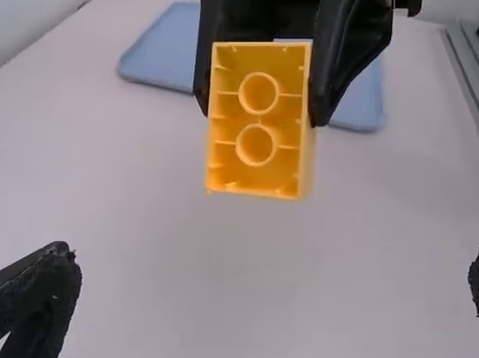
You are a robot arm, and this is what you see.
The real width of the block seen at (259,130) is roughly 3 cm.
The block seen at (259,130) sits 12 cm from the camera.
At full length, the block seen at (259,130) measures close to 5 cm.
